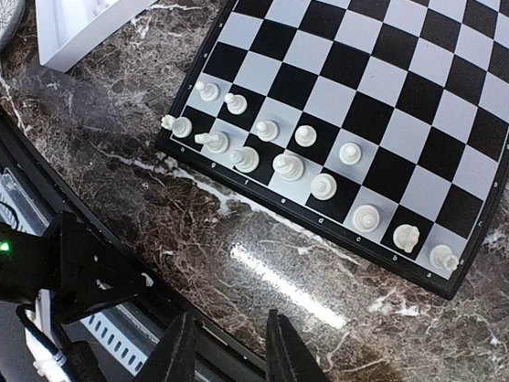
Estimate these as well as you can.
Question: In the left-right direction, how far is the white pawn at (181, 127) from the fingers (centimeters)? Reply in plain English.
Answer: The lateral move that lines the hand up with the white pawn at (181, 127) is 4.0 centimeters to the left.

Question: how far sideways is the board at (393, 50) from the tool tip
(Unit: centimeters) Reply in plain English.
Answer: Lining my fingers up with the board at (393, 50) takes a sideways move of 12.6 centimeters to the right.

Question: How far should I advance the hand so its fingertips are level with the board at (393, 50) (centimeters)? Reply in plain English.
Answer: Counting only the direction the gripper points, the board at (393, 50) is ahead of the jaw tips by 16.6 centimeters.

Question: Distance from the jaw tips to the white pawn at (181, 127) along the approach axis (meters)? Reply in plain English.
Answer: The forward distance from the fingertips along the gripper's pointing direction to the white pawn at (181, 127) is 0.183 meters.

